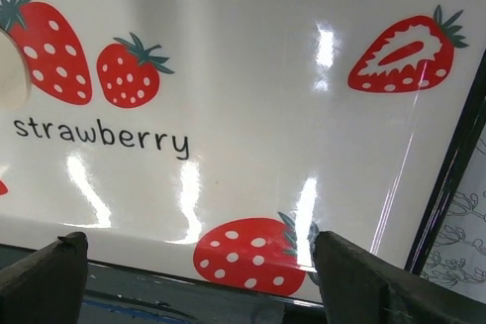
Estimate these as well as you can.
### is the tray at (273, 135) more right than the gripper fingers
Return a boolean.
true

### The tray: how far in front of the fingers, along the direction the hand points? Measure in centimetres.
6.9 centimeters from the fingertips.

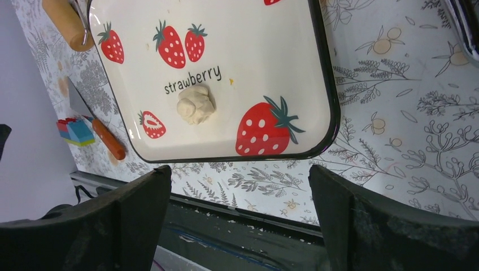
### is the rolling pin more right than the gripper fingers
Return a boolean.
false

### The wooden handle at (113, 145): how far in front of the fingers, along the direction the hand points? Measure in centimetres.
21.1 centimeters from the fingertips.

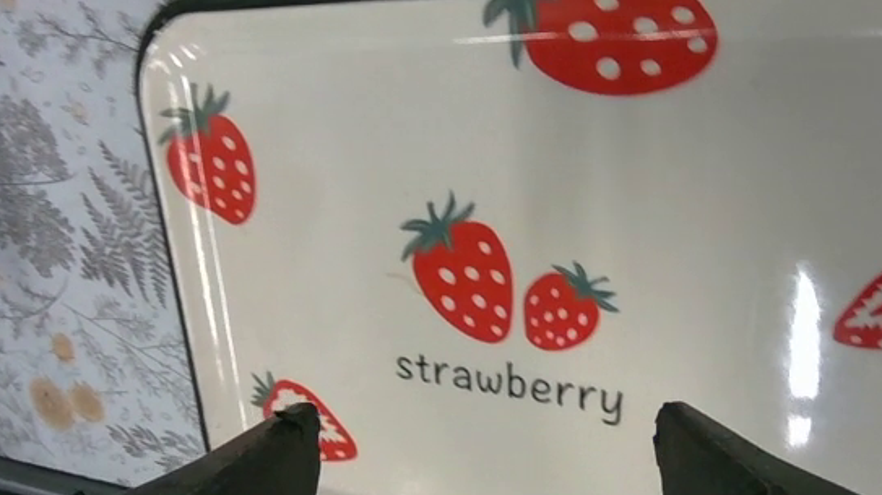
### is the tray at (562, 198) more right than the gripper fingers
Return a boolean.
true

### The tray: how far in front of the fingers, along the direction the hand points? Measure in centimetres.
13.1 centimeters from the fingertips.

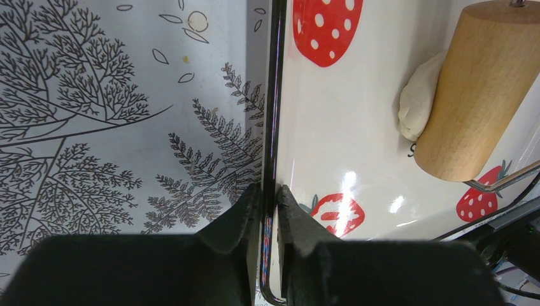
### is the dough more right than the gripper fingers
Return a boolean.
true

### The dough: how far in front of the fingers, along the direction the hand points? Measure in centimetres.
4.8 centimeters from the fingertips.

